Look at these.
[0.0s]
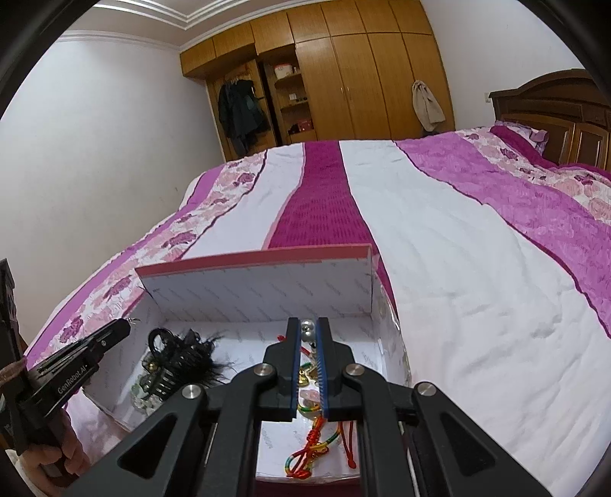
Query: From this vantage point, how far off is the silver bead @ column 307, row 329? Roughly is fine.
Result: 121 mm
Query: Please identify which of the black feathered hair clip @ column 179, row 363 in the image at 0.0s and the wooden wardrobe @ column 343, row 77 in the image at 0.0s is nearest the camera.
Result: the black feathered hair clip
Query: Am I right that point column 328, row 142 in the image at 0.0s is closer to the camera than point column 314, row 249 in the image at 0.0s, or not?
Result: no
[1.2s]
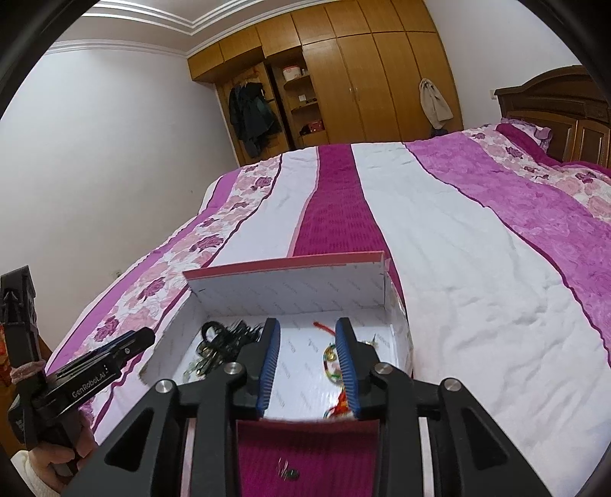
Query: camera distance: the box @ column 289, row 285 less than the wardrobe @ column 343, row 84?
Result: yes
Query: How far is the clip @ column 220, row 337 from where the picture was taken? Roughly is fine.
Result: 240 mm
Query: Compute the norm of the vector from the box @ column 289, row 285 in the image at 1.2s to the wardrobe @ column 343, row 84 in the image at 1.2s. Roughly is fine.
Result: 2538 mm
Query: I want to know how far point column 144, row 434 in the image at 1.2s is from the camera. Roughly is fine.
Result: 47 mm
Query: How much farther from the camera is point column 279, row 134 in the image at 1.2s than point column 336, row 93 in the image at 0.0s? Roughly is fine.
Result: 720 mm
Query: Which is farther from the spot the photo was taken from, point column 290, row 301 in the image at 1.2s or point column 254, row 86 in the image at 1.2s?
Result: point column 254, row 86 in the image at 1.2s
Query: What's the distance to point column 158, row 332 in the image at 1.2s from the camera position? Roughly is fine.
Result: 328 mm
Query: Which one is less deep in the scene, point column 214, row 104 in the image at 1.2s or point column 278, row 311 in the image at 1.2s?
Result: point column 278, row 311 in the image at 1.2s
